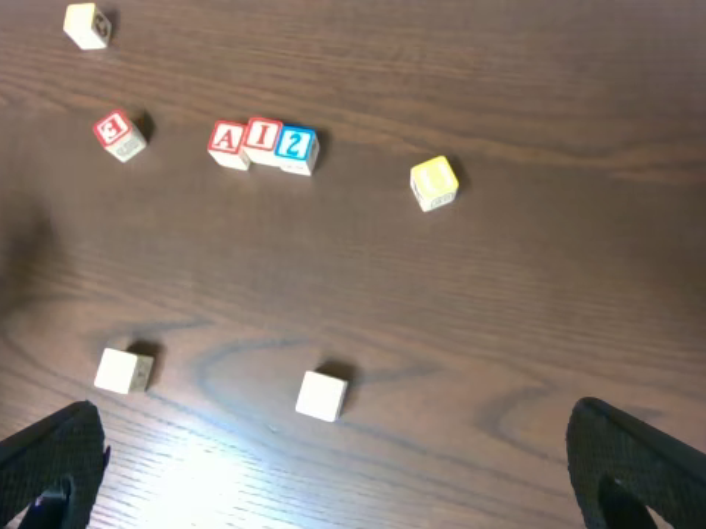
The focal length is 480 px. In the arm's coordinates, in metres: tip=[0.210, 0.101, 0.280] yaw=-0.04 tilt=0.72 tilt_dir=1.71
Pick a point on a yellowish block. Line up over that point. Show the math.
Yellowish block: pixel (436, 184)
Spot straight below the gripper: (385, 407)
Gap right in the image: about 0.044 m
Gap up in the image: about 0.172 m
Image right, in the arm's axes = (cos(yaw), sin(yaw)) = (cos(-0.04), sin(-0.04)) = (0.999, -0.040)
Image up, in the arm's axes = (-sin(yaw), cos(yaw)) = (0.040, 0.999)
Move = gap right * image right + gap up * image up = 0.044 * (0.999, -0.040) + 0.172 * (0.040, 0.999) = (0.051, 0.170) m
Goal = tip + move = (0.210, 0.101) + (0.051, 0.170) = (0.261, 0.271) m
Distance to move = sqrt(0.051^2 + 0.170^2) = 0.177 m
Lined up before the move (within 0.02 m)? 0.177 >= 0.02, so no
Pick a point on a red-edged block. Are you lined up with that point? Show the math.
Red-edged block: pixel (118, 134)
Spot straight below the gripper: (385, 407)
Gap right in the image: about -0.238 m
Gap up in the image: about 0.238 m
Image right, in the arm's axes = (cos(yaw), sin(yaw)) = (cos(-0.04), sin(-0.04)) = (0.999, -0.040)
Image up, in the arm's axes = (-sin(yaw), cos(yaw)) = (0.040, 0.999)
Move = gap right * image right + gap up * image up = -0.238 * (0.999, -0.040) + 0.238 * (0.040, 0.999) = (-0.228, 0.247) m
Goal = tip + move = (0.210, 0.101) + (-0.228, 0.247) = (-0.018, 0.348) m
Distance to move = sqrt((-0.228)^2 + 0.247^2) = 0.336 m
Lined up (within 0.02 m)? 0.336 >= 0.02, so no
